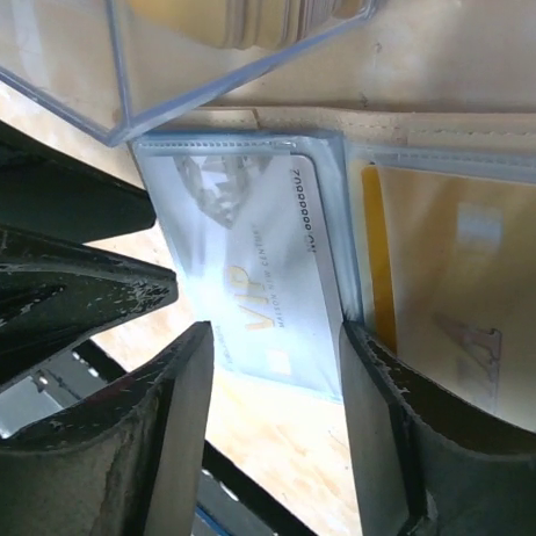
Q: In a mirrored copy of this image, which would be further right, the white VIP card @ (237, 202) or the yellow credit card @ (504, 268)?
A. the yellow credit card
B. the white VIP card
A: B
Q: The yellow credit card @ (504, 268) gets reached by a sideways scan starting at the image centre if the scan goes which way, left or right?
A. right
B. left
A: A
